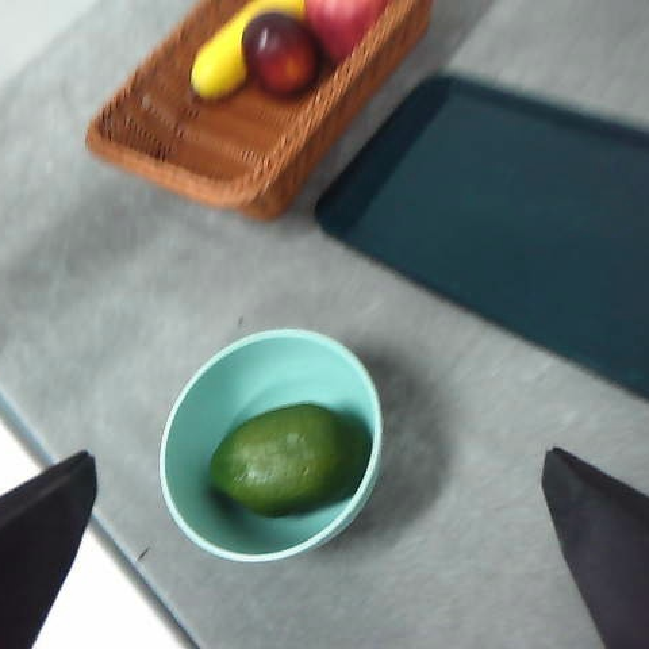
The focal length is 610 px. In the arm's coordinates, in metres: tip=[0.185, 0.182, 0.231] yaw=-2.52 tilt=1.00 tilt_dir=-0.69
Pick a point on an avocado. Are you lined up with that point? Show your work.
Avocado: at (284, 459)
Where the gripper would land if lowered straight down: (480, 616)
Gap right in the picture ≈ -0.077 m
Gap up in the picture ≈ 0.065 m
Picture right, in the arm's axes = (cos(yaw), sin(yaw)) = (cos(-2.52), sin(-2.52)) = (-0.813, -0.582)
Picture up, in the arm's axes = (-sin(yaw), cos(yaw)) = (0.582, -0.813)
Move = gap right * picture right + gap up * picture up = -0.077 * (-0.813, -0.582) + 0.065 * (0.582, -0.813) = (0.100, -0.008) m
New position = tip + move = (0.185, 0.182) + (0.100, -0.008) = (0.285, 0.174) m
Length of the move = sqrt(0.100^2 + (-0.008)^2) = 0.100 m
Lined up (within 0.02 m)? 0.100 >= 0.02, so no
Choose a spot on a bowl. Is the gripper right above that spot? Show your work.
Bowl: at (202, 413)
Where the gripper would land if lowered straight down: (480, 616)
Gap right in the picture ≈ -0.131 m
Gap up in the picture ≈ 0.100 m
Picture right, in the arm's axes = (cos(yaw), sin(yaw)) = (cos(-2.52), sin(-2.52)) = (-0.813, -0.582)
Picture up, in the arm's axes = (-sin(yaw), cos(yaw)) = (0.582, -0.813)
Move = gap right * picture right + gap up * picture up = -0.131 * (-0.813, -0.582) + 0.100 * (0.582, -0.813) = (0.165, -0.005) m
New position = tip + move = (0.185, 0.182) + (0.165, -0.005) = (0.350, 0.177) m
Length of the move = sqrt(0.165^2 + (-0.005)^2) = 0.165 m
Lined up (within 0.02 m)? 0.165 >= 0.02, so no
